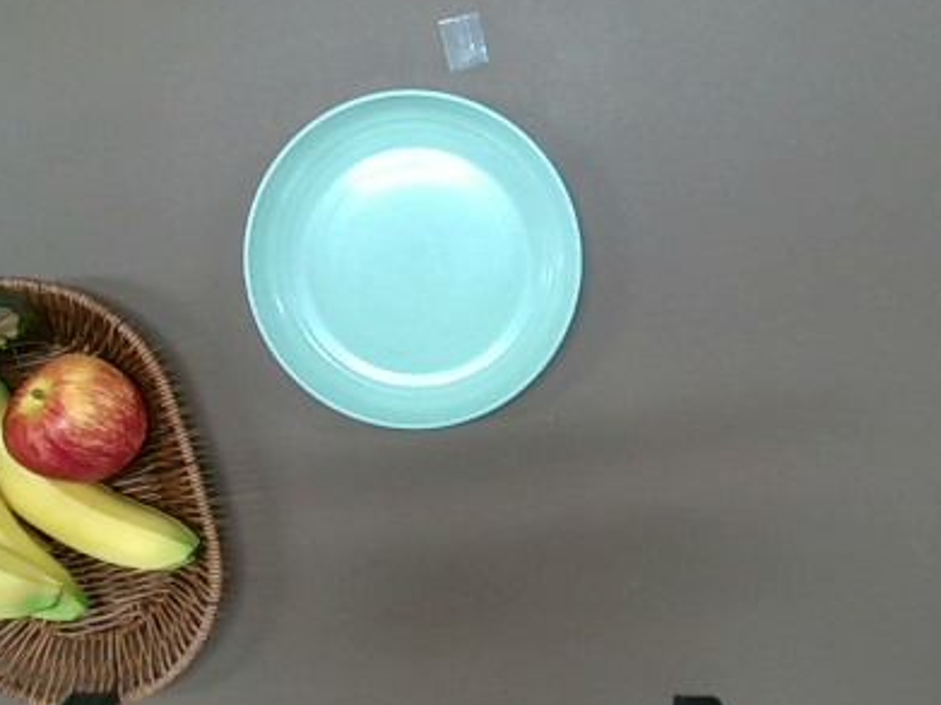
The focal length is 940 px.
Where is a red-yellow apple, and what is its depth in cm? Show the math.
Location: (78, 415)
Endpoints: (15, 389), (138, 450)
Apparent span = √((138 − 15)² + (450 − 389)²) = 137 px
Real span ≈ 7.6 cm
Distance = focal length × real span ÷ apparent span = 940 × 7.6 ÷ 137 = 52.1 cm
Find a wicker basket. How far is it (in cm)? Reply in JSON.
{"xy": [150, 617], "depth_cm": 59.7}
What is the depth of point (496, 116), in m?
0.531
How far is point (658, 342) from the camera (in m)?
0.565
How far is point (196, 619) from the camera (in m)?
0.581
